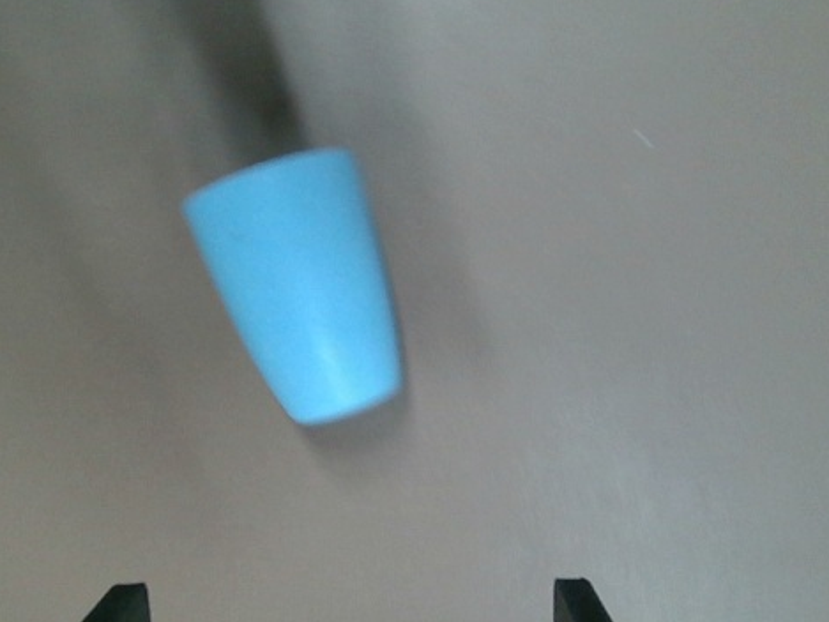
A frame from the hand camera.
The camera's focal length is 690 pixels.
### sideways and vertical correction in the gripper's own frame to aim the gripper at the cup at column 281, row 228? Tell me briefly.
You'd move 36 mm left and 92 mm up.

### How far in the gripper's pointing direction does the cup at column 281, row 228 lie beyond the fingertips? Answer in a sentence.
Depth-wise, along the approach, the cup at column 281, row 228 lies in front of the fingers by 128 mm.

